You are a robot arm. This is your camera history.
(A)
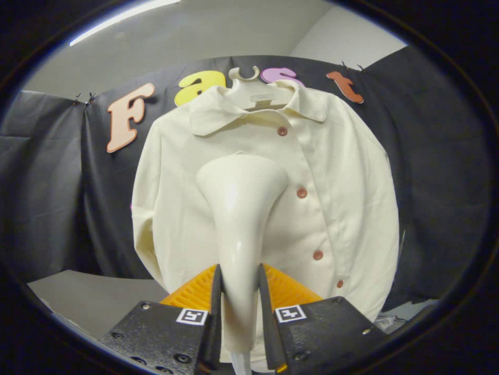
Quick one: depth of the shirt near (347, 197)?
21.4cm
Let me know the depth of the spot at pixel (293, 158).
21.4cm
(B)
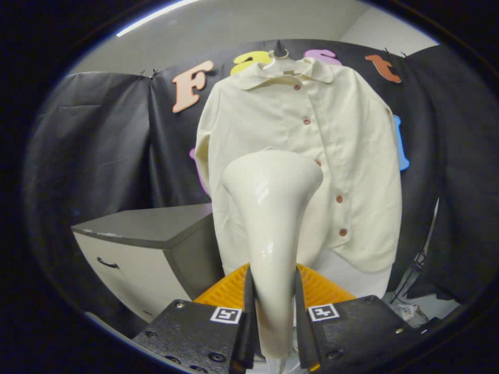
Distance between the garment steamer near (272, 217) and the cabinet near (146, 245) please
19.7cm
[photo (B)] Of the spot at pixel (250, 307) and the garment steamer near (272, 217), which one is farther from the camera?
The garment steamer near (272, 217)
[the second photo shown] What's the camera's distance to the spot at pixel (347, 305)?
5.4cm
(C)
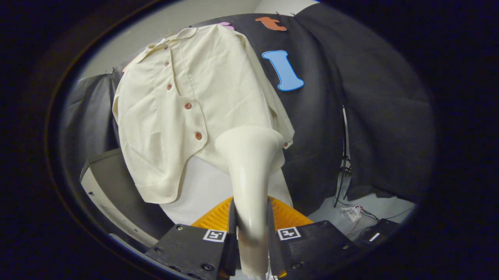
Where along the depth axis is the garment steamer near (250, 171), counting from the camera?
12.7cm
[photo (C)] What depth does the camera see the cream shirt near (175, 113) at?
22.1cm
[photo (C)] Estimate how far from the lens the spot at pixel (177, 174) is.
22.8cm
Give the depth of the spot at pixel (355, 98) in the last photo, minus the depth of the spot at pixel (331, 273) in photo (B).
24.8cm
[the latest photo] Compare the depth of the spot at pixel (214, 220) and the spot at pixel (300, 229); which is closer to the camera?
The spot at pixel (300, 229)
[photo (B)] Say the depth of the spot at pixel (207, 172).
35.2cm
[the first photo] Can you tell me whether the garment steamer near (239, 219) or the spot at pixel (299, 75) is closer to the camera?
The garment steamer near (239, 219)
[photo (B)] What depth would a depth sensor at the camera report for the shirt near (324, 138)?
28.8cm
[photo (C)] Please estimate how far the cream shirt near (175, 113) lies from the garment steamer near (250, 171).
21.0cm
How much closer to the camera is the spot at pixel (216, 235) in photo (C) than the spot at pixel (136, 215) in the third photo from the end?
12.5cm
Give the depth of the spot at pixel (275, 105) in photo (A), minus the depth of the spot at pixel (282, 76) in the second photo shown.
-5.0cm
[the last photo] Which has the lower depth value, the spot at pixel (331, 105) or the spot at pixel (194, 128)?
The spot at pixel (194, 128)
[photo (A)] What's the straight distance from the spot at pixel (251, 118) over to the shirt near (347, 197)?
18.4cm
